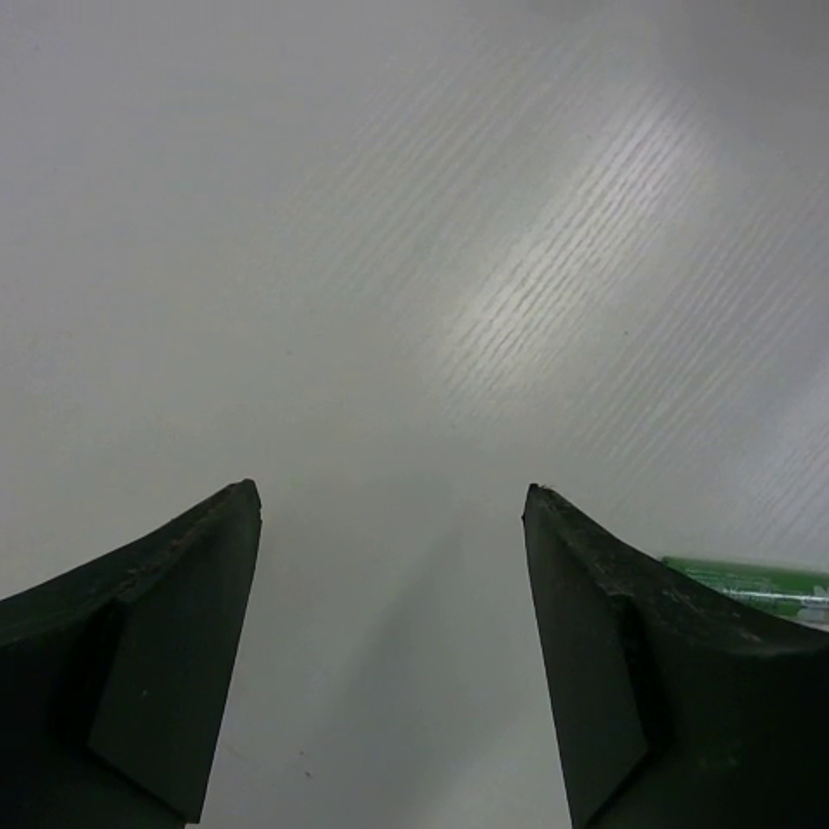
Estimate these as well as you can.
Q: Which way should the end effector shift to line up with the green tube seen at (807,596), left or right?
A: right
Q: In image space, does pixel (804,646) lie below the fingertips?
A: yes
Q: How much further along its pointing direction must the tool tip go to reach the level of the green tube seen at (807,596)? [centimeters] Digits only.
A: 2.4
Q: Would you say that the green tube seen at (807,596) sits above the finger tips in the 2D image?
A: no
